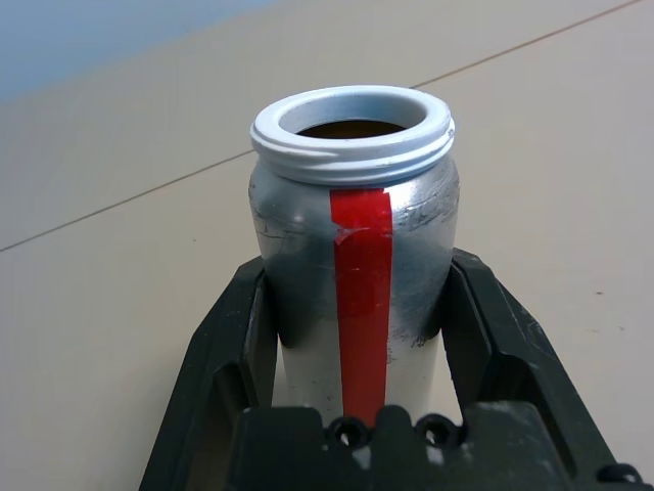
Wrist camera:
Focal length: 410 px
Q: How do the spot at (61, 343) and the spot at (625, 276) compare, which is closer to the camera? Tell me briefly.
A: The spot at (625, 276) is nearer the lens.
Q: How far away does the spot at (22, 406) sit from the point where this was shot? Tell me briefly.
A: Close to 19.8 centimeters.
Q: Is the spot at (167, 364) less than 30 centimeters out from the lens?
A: Yes
